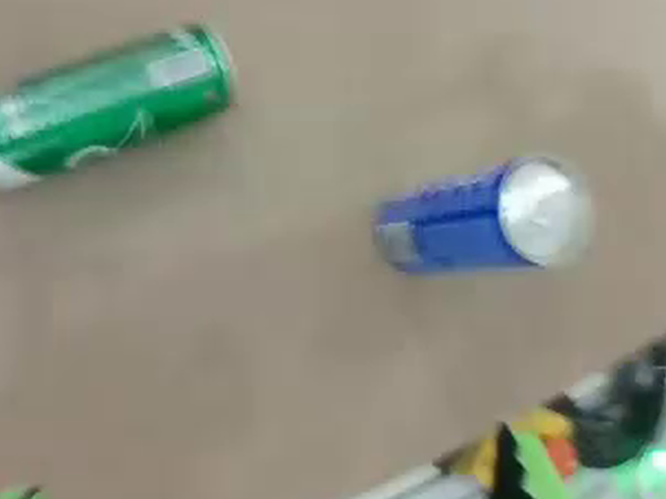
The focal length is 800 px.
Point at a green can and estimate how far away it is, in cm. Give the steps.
Location: (84, 111)
Opposite edges: (82, 59), (116, 151)
Span in pixels = √((116 − 82)² + (151 − 59)²) = 98 px
Physical span ≈ 4.9 cm
Distance = focal length × physical span / span in pixels = 800 × 4.9 / 98 = 40.0 cm
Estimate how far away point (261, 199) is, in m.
0.449
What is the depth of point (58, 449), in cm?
41.2
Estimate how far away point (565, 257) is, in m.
0.350
